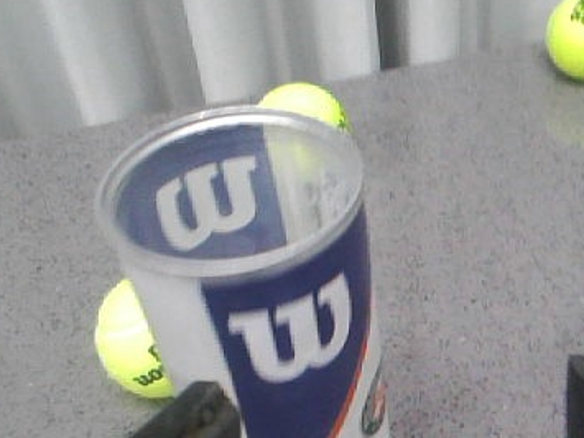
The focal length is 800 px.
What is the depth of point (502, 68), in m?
0.670
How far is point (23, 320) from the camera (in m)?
0.485
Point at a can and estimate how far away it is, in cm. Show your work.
Pixel: (231, 213)
Edge pixels: (166, 368), (380, 345)
Size in the image = √((380 - 166)² + (368 - 345)²) = 215 px
Real size ≈ 6.7 cm
Distance from the camera = focal length × real size / size in the image = 800 × 6.7 / 215 = 24.9 cm
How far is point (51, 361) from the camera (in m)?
0.460
